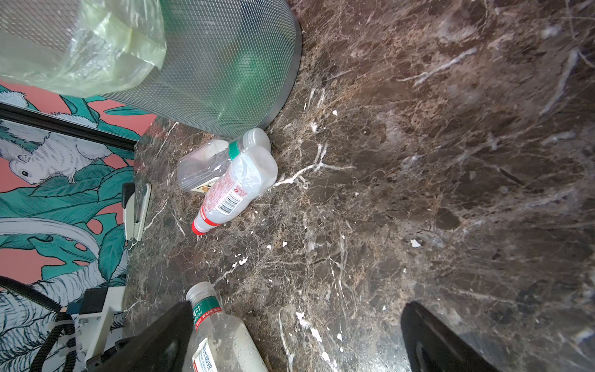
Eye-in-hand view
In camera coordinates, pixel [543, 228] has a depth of 0.139 meters.
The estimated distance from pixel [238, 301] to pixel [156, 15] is 0.318 meters.
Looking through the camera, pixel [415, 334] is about 0.076 meters away.
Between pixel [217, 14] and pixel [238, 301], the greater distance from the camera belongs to pixel [238, 301].
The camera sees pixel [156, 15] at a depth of 0.169 meters.
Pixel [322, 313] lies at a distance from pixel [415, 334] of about 0.167 meters.
